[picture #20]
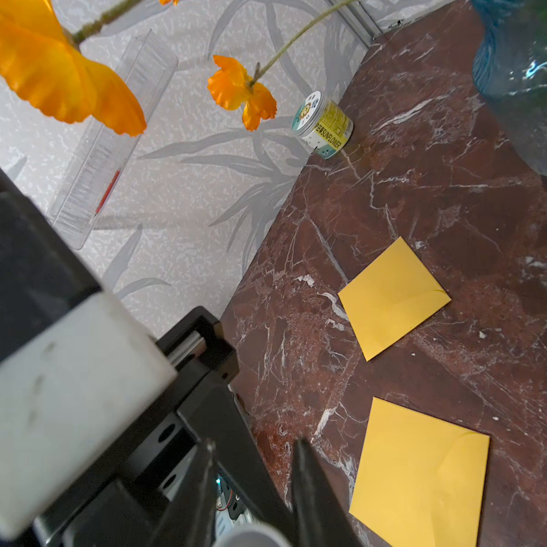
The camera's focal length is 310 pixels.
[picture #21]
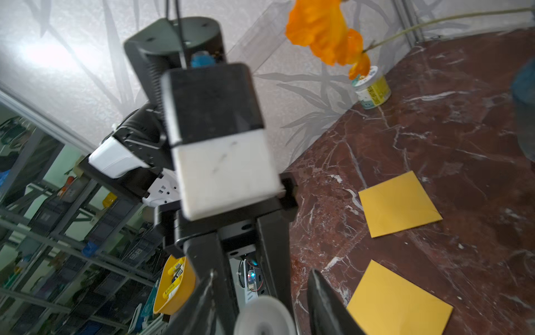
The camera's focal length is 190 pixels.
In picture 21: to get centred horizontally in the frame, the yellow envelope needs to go left.
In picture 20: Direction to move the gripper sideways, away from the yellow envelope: left.
